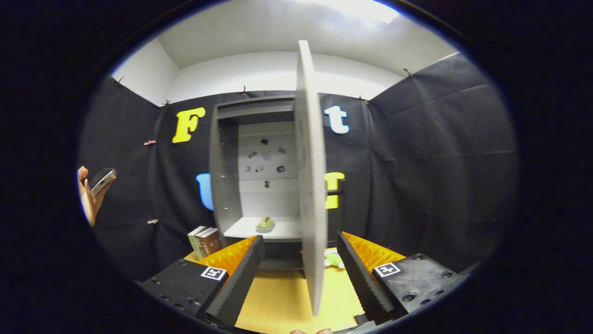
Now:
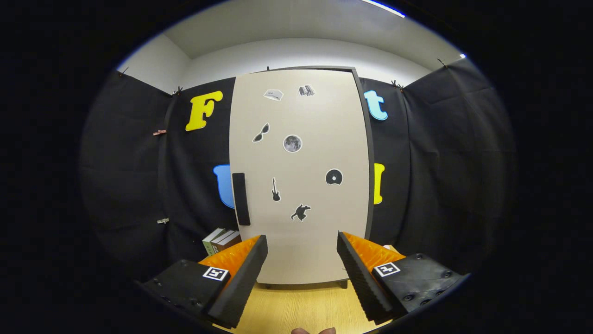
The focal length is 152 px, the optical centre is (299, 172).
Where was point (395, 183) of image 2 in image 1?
[356, 189]
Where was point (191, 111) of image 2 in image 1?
[177, 125]
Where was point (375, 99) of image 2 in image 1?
[338, 114]
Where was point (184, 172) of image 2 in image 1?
[173, 178]
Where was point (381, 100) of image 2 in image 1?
[343, 114]
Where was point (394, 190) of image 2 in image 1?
[355, 196]
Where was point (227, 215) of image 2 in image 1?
[207, 216]
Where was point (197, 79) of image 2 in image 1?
[183, 92]
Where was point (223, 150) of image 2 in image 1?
[205, 161]
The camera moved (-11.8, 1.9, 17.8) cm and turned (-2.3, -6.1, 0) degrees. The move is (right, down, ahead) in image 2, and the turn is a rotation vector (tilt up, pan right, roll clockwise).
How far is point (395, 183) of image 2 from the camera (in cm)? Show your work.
Same point in image 1: (356, 189)
Lens distortion: too large to triangulate
Depth by eye ≈ 90.0 cm
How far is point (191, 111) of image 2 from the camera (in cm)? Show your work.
Same point in image 1: (177, 125)
Lens distortion: too large to triangulate
Depth by eye ≈ 77.8 cm
